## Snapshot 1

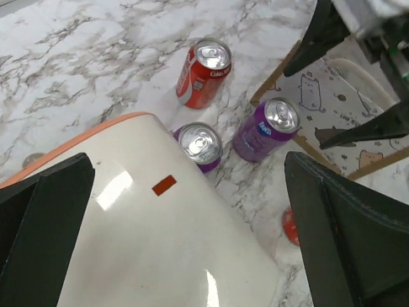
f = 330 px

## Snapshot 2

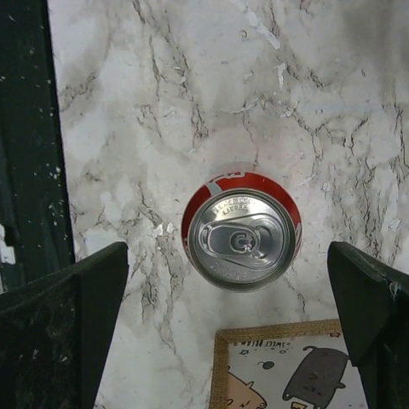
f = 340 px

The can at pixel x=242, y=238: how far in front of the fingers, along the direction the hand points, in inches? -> 0.5
